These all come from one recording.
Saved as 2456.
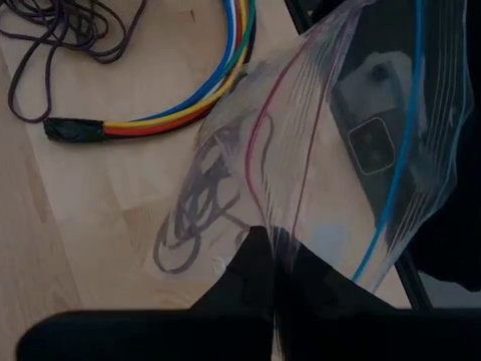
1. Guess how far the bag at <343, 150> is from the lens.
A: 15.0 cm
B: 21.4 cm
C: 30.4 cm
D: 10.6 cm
C: 30.4 cm
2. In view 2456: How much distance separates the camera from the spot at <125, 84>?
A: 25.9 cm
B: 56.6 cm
A: 25.9 cm
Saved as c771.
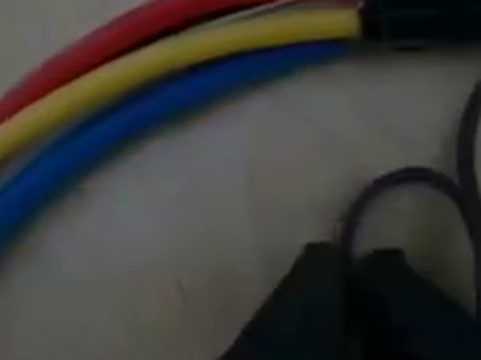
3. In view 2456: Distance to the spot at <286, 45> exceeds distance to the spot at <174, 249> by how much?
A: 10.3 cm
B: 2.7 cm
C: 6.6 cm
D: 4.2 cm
C: 6.6 cm
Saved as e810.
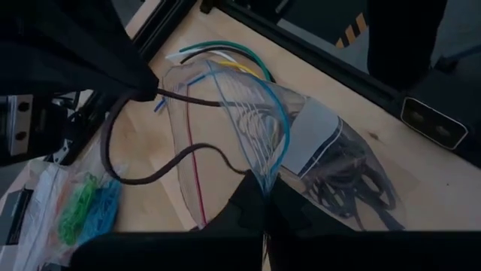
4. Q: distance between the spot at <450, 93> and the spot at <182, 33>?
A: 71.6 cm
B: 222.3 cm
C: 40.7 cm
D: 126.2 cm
C: 40.7 cm
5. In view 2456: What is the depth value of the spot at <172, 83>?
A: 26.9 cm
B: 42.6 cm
A: 26.9 cm
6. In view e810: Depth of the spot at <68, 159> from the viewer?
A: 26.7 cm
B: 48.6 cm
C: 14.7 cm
B: 48.6 cm
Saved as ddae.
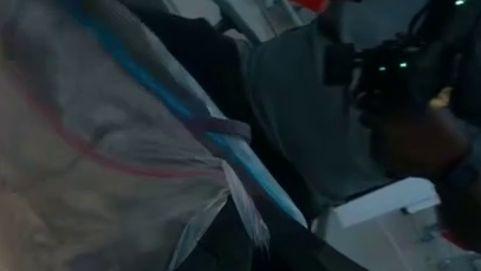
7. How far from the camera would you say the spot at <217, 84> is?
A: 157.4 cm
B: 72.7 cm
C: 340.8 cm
B: 72.7 cm
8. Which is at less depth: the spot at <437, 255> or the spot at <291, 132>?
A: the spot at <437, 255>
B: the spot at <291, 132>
B: the spot at <291, 132>
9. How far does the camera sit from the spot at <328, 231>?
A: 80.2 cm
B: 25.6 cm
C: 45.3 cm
A: 80.2 cm
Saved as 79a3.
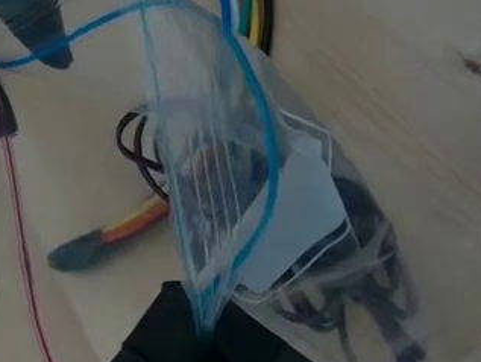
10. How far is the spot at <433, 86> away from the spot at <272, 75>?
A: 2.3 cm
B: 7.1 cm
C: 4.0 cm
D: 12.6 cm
B: 7.1 cm
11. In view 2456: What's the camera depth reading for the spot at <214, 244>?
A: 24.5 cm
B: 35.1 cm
A: 24.5 cm
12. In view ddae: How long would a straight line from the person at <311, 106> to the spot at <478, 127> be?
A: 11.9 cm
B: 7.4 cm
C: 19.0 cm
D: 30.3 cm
D: 30.3 cm
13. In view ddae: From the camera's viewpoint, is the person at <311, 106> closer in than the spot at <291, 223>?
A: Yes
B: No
B: No
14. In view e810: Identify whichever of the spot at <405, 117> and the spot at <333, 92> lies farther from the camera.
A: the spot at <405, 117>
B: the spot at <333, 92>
B: the spot at <333, 92>
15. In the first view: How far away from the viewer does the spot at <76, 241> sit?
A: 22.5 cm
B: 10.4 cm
A: 22.5 cm
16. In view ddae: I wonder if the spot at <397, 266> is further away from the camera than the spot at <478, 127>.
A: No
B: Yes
B: Yes
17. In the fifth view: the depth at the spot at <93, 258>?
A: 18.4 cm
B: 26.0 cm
B: 26.0 cm
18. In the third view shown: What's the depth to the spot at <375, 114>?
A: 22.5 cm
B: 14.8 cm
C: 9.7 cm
A: 22.5 cm
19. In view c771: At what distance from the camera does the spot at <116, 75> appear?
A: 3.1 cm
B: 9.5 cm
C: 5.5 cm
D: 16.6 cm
B: 9.5 cm
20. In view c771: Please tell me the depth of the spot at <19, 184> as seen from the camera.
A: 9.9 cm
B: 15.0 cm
A: 9.9 cm
